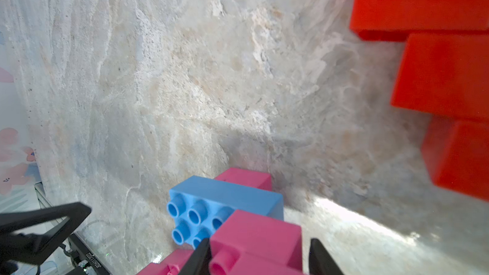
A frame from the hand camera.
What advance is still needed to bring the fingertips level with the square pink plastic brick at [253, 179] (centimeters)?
about 4 centimeters
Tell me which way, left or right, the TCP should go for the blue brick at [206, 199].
left
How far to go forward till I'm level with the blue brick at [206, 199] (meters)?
about 0.02 meters
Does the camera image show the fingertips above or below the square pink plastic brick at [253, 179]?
below
